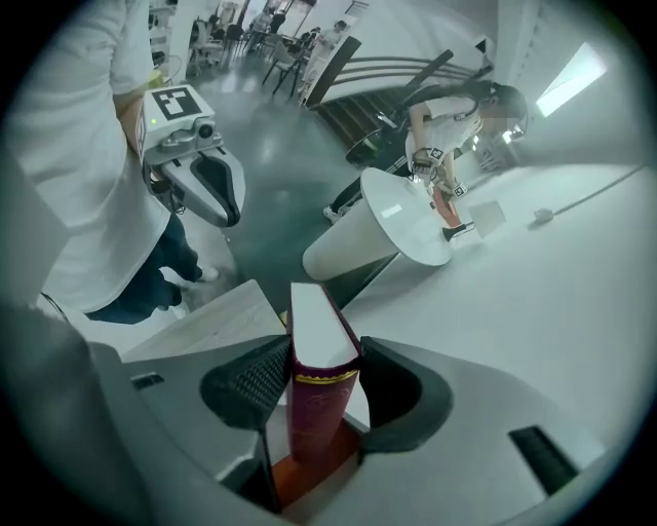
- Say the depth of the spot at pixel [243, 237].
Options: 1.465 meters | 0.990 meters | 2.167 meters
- 0.990 meters
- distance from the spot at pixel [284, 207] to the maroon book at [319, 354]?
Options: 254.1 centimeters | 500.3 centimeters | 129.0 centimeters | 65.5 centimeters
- 129.0 centimeters
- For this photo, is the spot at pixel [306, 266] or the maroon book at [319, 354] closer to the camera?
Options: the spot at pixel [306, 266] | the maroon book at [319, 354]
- the maroon book at [319, 354]
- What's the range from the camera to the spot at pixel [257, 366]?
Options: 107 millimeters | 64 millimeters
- 64 millimeters
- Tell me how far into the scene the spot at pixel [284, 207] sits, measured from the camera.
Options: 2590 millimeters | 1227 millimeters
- 1227 millimeters
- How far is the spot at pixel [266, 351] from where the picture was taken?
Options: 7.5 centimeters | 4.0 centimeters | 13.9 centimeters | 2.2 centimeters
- 7.5 centimeters
